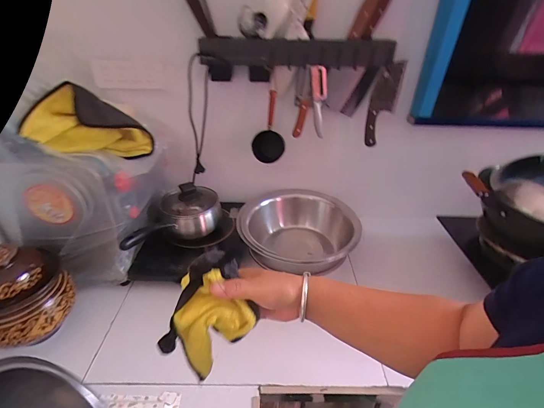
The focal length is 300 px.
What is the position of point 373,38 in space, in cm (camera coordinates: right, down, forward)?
(26.3, -42.8, 78.8)

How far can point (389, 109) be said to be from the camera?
2.798ft

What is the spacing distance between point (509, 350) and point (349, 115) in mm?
804

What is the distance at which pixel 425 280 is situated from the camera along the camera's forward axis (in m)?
1.070

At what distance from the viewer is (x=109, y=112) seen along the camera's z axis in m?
0.704

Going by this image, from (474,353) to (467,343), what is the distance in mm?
111

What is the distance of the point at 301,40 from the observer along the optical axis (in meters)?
0.782

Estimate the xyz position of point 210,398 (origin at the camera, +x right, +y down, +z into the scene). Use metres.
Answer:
(-0.120, 0.379, 0.595)

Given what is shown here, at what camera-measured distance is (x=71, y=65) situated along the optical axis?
80.7cm

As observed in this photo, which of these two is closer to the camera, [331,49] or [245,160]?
[331,49]

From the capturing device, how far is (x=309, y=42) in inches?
30.89

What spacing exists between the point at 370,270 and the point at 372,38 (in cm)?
73.8

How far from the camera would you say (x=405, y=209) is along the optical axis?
1048 mm

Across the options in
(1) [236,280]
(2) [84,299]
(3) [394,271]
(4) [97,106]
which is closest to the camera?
(1) [236,280]

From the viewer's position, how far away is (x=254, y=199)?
1.131 metres

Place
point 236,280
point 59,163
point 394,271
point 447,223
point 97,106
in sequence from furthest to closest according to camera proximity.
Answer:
point 394,271
point 447,223
point 97,106
point 59,163
point 236,280

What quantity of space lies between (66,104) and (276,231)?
625mm

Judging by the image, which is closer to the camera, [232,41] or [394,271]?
[232,41]

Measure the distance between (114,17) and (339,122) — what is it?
651mm

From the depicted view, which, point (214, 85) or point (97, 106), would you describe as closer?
point (97, 106)

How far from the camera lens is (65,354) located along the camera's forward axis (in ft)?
2.370

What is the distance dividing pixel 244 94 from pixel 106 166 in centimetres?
39.6

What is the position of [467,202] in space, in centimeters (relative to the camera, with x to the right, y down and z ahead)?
(63.7, -0.6, 99.5)
